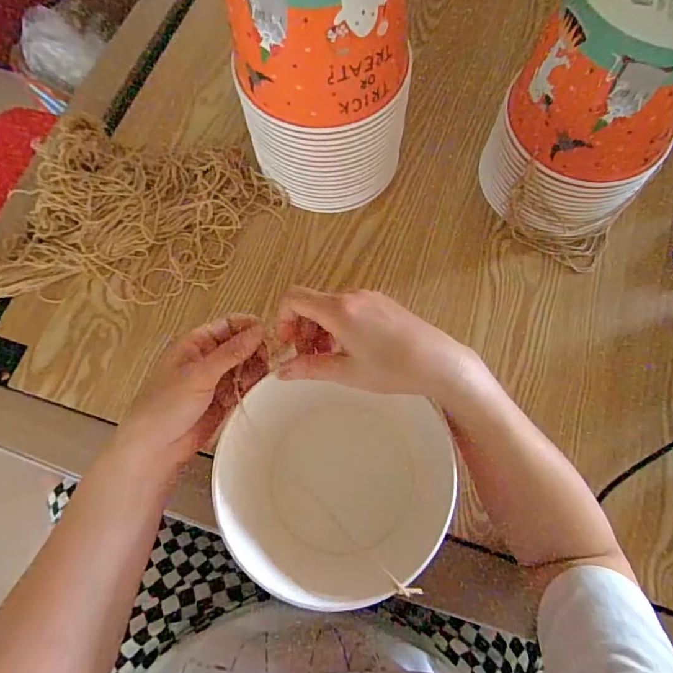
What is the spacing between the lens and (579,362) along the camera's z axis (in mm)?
483

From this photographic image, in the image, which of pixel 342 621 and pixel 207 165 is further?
pixel 207 165

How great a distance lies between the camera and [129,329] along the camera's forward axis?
0.509 metres

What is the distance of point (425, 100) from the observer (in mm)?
582

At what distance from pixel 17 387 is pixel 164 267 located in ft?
0.580

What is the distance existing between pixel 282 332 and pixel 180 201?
255 mm

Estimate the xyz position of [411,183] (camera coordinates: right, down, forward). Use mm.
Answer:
(88, -179, 547)

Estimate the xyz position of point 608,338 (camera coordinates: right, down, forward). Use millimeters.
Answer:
(286, 1, 486)

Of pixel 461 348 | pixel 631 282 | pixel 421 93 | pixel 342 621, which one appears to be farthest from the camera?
pixel 421 93

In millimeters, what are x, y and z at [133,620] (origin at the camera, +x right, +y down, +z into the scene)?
(-211, 297, 545)

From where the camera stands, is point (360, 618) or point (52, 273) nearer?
point (360, 618)

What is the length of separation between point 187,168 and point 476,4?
458mm

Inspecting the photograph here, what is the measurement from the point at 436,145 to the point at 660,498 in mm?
439

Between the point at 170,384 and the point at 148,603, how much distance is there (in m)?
0.349

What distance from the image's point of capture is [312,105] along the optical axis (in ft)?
1.282

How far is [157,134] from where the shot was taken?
57.2 cm

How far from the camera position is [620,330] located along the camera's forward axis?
0.490m

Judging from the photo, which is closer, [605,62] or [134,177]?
[605,62]

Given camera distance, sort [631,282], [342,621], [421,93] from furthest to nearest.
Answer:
[421,93], [631,282], [342,621]

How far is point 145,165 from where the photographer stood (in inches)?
21.28

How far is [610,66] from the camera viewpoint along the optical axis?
327mm

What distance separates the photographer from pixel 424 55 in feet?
1.981

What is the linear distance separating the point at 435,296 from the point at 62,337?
0.381m
